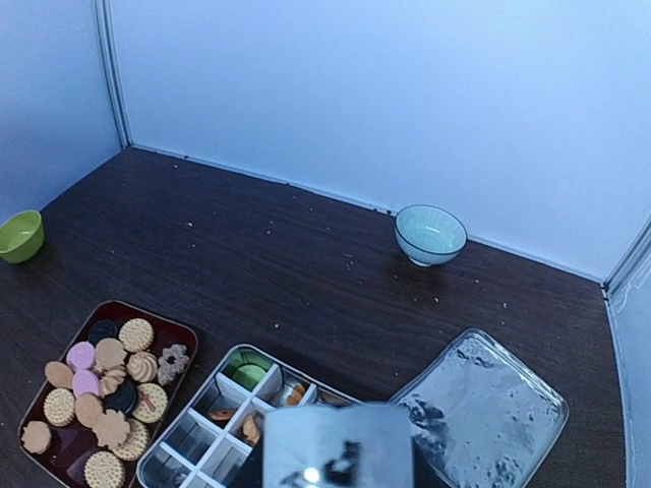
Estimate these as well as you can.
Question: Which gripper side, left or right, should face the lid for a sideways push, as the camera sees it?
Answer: right

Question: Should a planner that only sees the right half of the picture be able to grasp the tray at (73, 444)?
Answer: no

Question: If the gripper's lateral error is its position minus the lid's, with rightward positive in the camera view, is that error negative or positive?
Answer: negative

